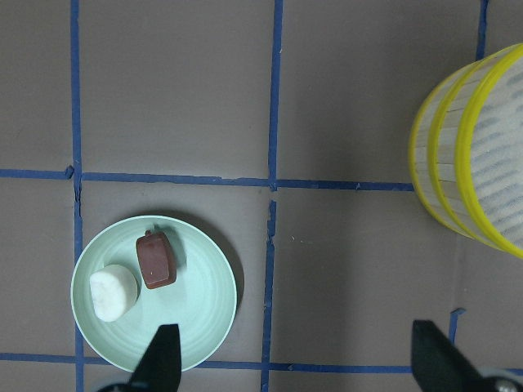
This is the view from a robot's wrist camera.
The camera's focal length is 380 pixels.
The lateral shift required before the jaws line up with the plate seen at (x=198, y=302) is 97 millimetres left.
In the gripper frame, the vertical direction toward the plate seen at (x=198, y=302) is down.
